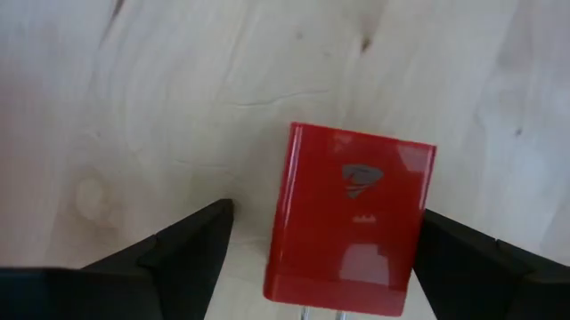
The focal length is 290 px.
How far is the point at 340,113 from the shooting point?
10.8 cm

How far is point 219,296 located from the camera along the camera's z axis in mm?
113

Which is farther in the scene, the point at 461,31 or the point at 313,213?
the point at 461,31

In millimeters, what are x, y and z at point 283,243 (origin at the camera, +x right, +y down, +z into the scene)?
(-1, 24, 87)

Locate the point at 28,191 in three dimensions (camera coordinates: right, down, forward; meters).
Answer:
(-0.096, 0.011, 0.106)

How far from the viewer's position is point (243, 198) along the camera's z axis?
110 mm

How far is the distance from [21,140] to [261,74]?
9.0 cm

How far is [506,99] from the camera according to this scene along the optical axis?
4.34 inches

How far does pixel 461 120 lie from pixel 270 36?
0.079 m

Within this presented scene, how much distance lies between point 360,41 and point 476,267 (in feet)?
0.266

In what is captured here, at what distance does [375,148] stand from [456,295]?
0.044 meters

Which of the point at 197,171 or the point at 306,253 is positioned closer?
the point at 306,253

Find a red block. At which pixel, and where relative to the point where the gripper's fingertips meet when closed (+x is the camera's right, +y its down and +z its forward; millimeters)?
(351, 221), offset (9, -2, -24)

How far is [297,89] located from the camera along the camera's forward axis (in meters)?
0.106

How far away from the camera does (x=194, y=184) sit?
0.355 feet

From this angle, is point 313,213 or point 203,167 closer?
point 313,213

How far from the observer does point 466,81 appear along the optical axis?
109 mm

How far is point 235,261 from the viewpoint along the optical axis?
4.41 inches
